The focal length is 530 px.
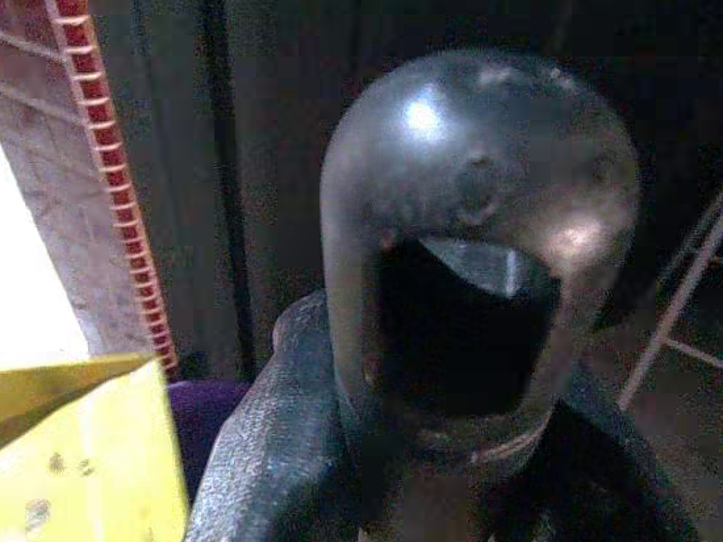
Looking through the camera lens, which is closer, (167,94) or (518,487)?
(518,487)

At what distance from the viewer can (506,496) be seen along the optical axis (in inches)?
2.64

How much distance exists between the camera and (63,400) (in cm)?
55.3

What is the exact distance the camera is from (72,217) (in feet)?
1.924

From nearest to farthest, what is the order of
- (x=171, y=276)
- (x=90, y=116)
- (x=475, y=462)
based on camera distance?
(x=475, y=462), (x=90, y=116), (x=171, y=276)

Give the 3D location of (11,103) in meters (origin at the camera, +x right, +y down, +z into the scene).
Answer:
(-0.337, -0.161, 0.516)

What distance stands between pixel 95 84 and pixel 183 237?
179 mm

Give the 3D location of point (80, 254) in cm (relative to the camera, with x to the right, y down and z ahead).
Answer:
(-33.4, -1.9, 63.6)

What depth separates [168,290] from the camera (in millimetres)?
590

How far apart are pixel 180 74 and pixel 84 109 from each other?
86 millimetres

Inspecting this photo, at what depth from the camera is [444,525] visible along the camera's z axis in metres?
0.068

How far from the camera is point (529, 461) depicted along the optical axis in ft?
0.221

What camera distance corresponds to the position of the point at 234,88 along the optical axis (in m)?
0.489

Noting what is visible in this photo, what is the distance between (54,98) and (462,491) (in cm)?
52.3

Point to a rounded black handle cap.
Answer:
(479, 250)

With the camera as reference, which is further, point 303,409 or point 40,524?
point 40,524

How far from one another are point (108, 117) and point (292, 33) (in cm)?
17.2

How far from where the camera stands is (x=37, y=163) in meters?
0.562
